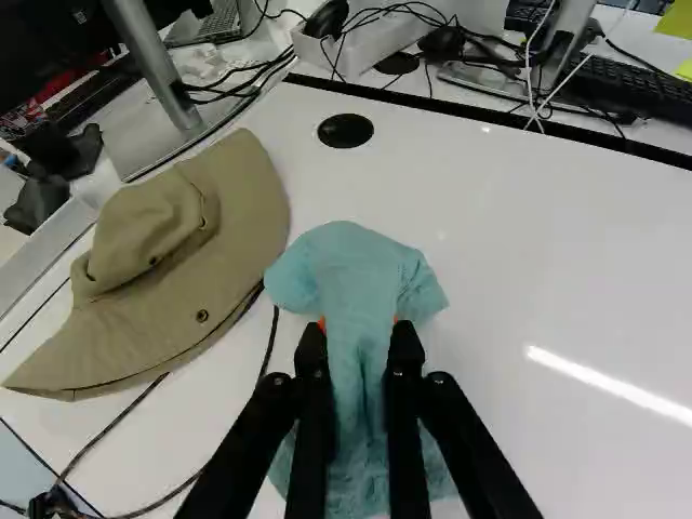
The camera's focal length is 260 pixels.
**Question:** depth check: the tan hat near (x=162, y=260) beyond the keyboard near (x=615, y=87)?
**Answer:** No.

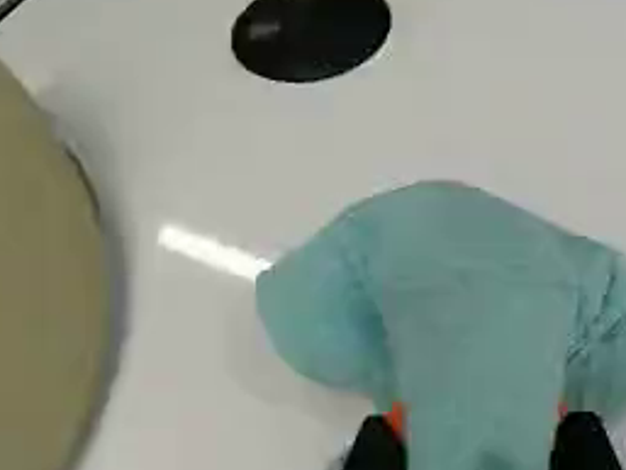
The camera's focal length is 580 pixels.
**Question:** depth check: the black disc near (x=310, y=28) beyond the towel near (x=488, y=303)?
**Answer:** Yes.

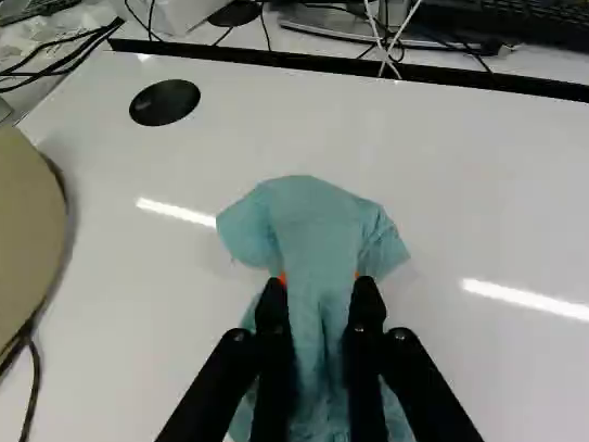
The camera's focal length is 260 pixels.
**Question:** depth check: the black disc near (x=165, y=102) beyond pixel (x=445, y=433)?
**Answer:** Yes.

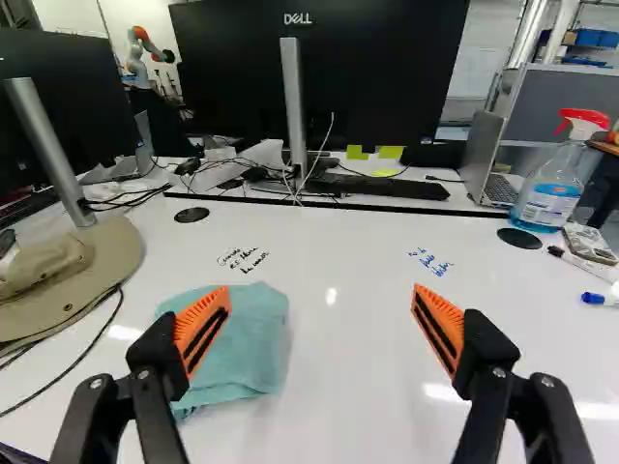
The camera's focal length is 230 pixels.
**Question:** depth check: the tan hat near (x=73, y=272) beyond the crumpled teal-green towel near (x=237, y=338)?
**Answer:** Yes.

